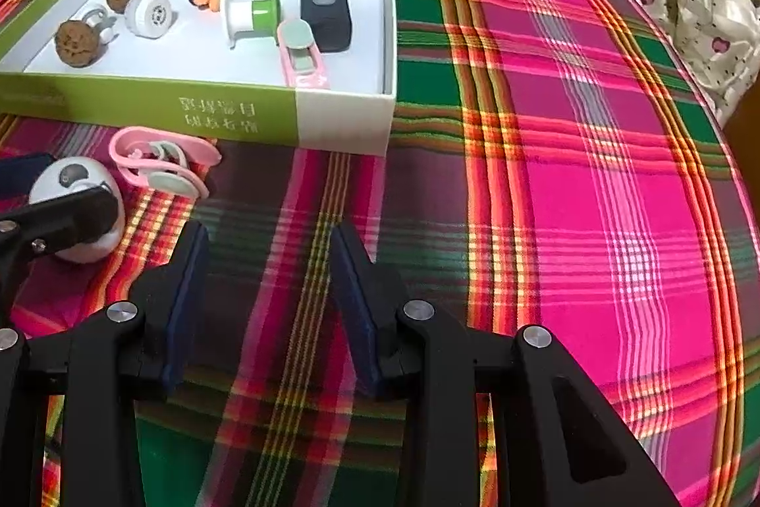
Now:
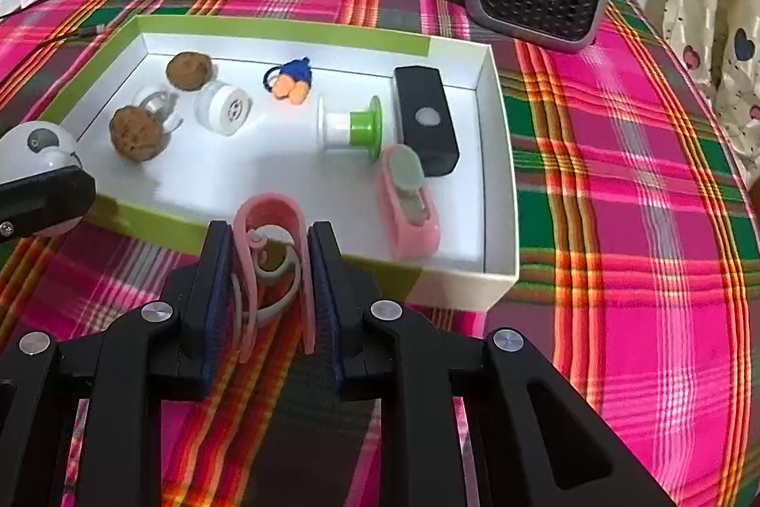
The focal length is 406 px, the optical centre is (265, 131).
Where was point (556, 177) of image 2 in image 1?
[463, 51]
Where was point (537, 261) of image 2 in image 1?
[441, 115]
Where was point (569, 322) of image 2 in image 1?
[483, 172]
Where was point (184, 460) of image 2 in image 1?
[93, 303]
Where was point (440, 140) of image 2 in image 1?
[335, 15]
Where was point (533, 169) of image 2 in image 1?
[439, 46]
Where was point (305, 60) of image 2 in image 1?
out of view
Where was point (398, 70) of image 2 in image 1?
out of view
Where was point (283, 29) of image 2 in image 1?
out of view
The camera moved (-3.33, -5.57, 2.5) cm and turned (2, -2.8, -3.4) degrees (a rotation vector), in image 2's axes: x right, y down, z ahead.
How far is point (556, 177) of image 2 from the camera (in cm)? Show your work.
Match in image 1: (463, 51)
Lens distortion: too large to triangulate
Estimated depth ≈ 17.7 cm
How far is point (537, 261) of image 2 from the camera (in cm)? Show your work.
Match in image 1: (441, 115)
Lens distortion: too large to triangulate
Estimated depth ≈ 14.9 cm
